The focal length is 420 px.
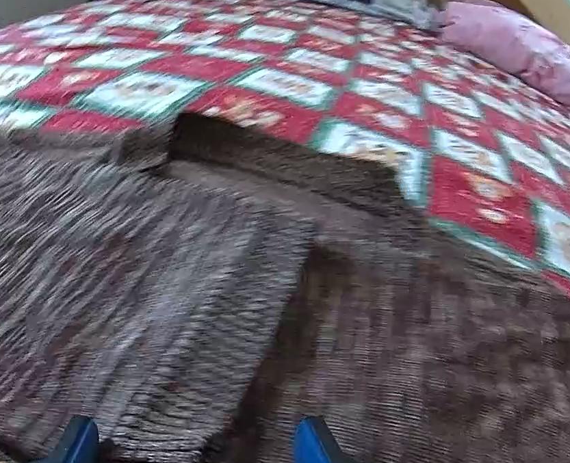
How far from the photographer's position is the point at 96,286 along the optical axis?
6.15 inches

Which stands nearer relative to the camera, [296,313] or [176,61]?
[296,313]

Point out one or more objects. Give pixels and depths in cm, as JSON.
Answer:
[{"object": "brown knitted sweater", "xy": [429, 338], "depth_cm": 16.3}]

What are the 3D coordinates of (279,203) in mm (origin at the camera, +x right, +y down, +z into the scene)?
(-3, -15, 231)

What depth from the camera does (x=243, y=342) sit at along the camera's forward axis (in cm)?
14.2

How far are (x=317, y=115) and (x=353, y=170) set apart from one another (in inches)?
4.14

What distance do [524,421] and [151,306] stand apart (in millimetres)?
157

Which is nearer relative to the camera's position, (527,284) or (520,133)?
(527,284)

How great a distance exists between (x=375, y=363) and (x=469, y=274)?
86mm

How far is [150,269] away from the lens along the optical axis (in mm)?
167

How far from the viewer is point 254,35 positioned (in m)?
0.607

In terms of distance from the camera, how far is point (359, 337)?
0.524 ft

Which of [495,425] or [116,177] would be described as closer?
[495,425]

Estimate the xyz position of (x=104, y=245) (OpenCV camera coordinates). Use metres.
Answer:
(-0.080, 0.005, 0.175)

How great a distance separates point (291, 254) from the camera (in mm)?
175

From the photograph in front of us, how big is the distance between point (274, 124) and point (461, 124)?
258 mm

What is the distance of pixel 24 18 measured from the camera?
1356mm

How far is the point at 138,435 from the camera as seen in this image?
10.5 cm
